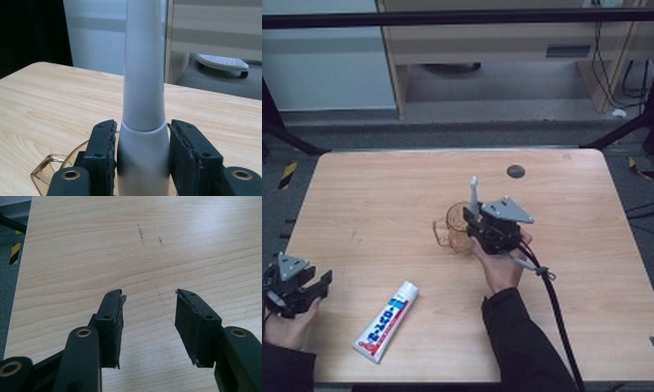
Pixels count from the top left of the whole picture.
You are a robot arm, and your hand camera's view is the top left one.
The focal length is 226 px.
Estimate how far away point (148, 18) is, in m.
0.071
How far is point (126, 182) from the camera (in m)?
0.093
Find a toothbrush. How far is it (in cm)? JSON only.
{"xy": [143, 78], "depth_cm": 7.7}
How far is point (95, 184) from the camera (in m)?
0.078
